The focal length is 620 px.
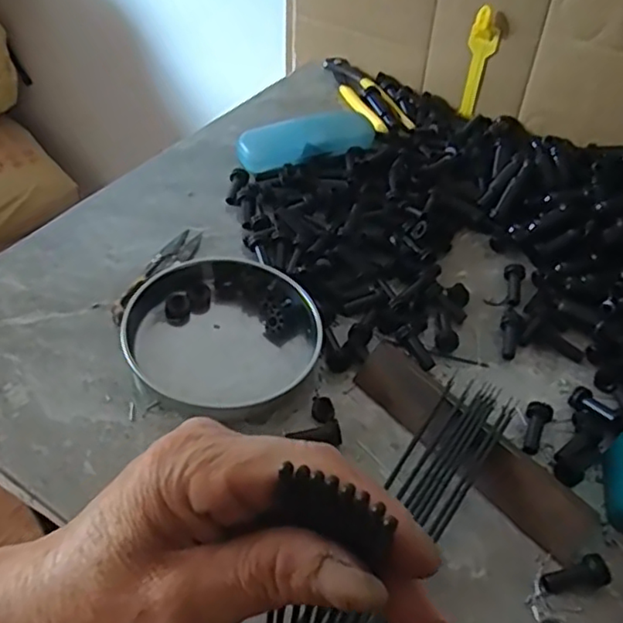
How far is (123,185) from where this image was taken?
585 millimetres

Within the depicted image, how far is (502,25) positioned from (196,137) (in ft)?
1.161

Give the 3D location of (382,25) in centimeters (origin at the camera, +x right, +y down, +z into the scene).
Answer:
(8.9, -35.4, 76.9)

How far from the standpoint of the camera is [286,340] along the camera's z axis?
499 millimetres

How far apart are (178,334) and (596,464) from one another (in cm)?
32.2

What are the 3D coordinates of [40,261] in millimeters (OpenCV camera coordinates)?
(-223, -41, 510)

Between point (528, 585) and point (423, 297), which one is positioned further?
point (423, 297)

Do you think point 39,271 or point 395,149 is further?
point 395,149

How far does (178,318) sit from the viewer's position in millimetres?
486

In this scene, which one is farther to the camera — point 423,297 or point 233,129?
point 233,129

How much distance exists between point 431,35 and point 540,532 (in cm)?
58.0

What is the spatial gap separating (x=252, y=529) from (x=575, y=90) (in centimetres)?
64.8

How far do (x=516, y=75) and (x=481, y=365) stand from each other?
387 millimetres

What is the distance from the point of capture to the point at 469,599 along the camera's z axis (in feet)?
1.206

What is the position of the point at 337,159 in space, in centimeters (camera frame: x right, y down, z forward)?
(2.7, -15.6, 63.6)

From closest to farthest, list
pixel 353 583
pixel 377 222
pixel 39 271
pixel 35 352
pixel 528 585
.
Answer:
1. pixel 353 583
2. pixel 528 585
3. pixel 35 352
4. pixel 39 271
5. pixel 377 222

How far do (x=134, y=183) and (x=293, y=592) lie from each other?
48.8 cm

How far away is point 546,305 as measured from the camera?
523 millimetres

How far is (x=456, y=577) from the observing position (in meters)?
0.376

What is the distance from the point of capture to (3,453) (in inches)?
15.67

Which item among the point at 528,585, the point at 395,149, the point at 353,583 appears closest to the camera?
the point at 353,583

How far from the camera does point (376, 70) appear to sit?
802 millimetres

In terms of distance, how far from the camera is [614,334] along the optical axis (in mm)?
510
